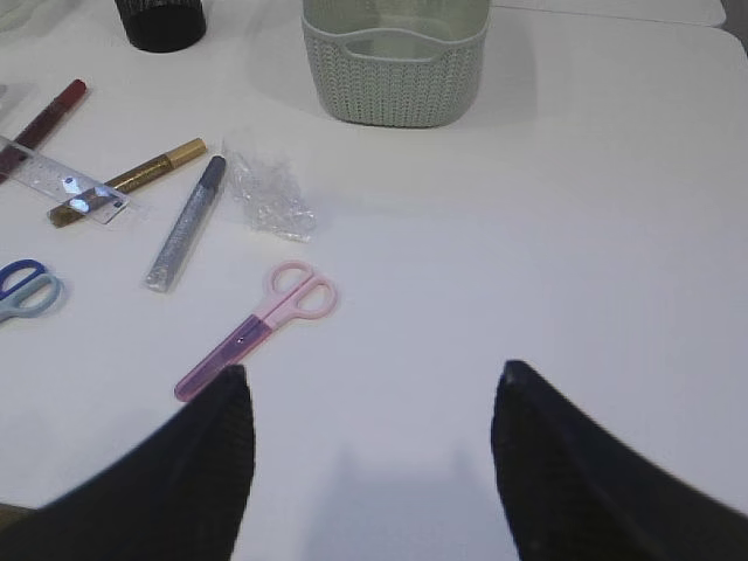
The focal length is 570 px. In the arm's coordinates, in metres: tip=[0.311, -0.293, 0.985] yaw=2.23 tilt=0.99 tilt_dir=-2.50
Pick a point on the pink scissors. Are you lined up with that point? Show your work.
Pink scissors: at (257, 327)
Spot straight below the gripper: (349, 529)
Error right in the picture ≈ -0.060 m
Error up in the picture ≈ 0.121 m
Picture right, in the arm's axes = (cos(yaw), sin(yaw)) = (cos(2.23), sin(2.23)) = (-0.612, 0.790)
Picture up, in the arm's axes = (-sin(yaw), cos(yaw)) = (-0.790, -0.612)
Move = error right · picture right + error up · picture up = -0.060 · (-0.612, 0.790) + 0.121 · (-0.790, -0.612) = (-0.059, -0.121) m
Target = tip + move = (0.311, -0.293) + (-0.059, -0.121) = (0.252, -0.414) m
Length of the move = √((-0.059)² + (-0.121)²) = 0.135 m
Lined up (within 0.02 m)? 0.135 ≥ 0.02, so no
